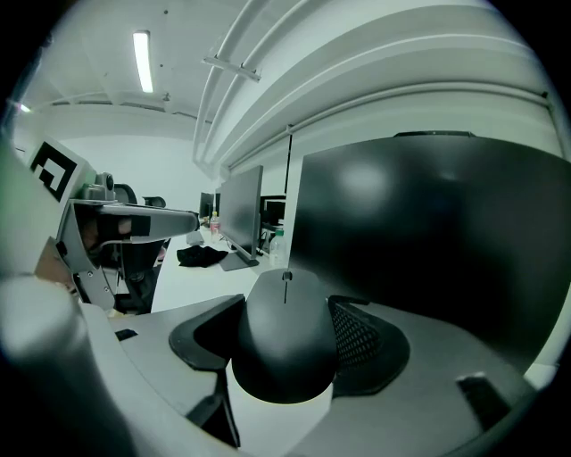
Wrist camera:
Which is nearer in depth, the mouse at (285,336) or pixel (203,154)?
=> The mouse at (285,336)
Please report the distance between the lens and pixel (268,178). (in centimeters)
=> 131.3 cm
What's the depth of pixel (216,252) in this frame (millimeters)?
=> 709 mm
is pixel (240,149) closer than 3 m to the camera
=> Yes
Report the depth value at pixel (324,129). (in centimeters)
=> 76.8 cm
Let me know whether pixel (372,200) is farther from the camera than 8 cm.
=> Yes
